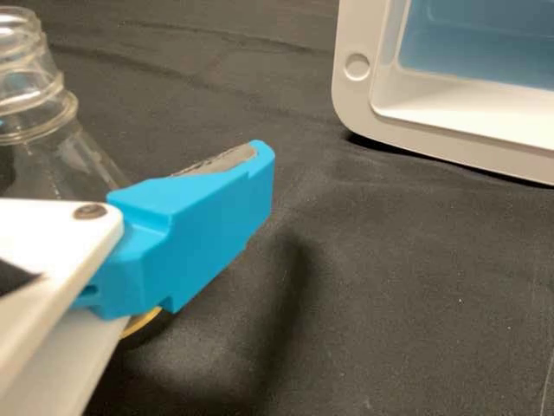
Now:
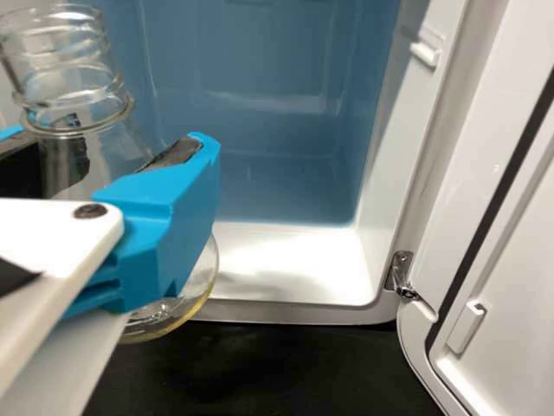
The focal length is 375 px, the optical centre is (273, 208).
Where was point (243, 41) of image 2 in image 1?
out of view
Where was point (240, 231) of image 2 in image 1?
[528, 96]
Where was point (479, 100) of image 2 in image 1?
out of view
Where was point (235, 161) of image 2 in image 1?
[507, 40]
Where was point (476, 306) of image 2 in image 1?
out of view
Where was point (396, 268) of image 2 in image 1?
out of view
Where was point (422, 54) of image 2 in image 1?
out of view
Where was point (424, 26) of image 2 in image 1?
out of view
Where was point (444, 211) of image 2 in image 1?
out of view
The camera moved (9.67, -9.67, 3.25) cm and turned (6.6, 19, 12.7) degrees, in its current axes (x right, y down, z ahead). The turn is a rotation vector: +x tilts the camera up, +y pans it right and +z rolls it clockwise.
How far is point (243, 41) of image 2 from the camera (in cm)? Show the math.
Same point in image 1: out of view, so can't triangulate
Estimated depth ~ 35.1 cm
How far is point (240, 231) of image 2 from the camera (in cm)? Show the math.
Same point in image 1: (528, 96)
Lens distortion: small
Without the rotation = (528, 96) rotated by (-6.6, -19, -12.7) degrees = (351, 121)
Shift in x = 351 - 240 = 111 px
Pixels from centre = 351 - 273 = 78 px
Depth = (focal length * move right - pixels from centre * move ahead) / shift = (375 * 9.67 - 78 * 3.25) / 111 = (3626.25 - 253.5) / 111 = 3372.75 / 111 = 30.4 cm
